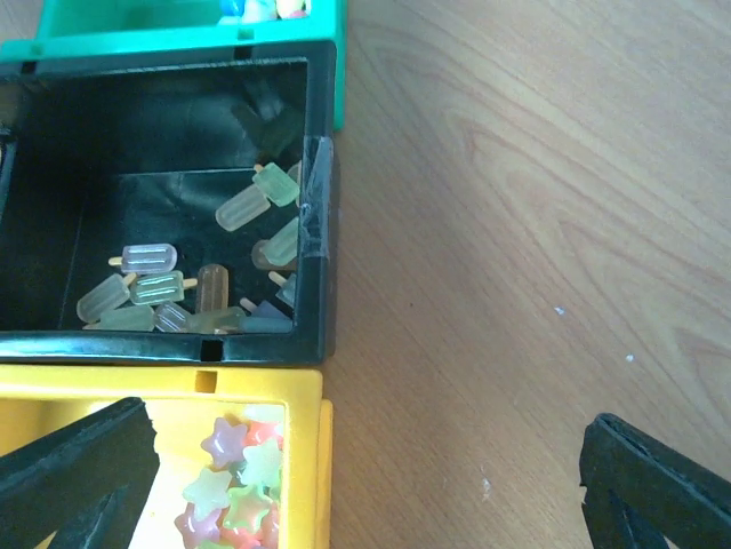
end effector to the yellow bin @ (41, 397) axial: 0.037 meters.
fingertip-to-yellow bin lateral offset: 0.105 meters to the left.
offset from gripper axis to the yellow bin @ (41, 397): 0.105 meters to the left; 0.025 meters down.
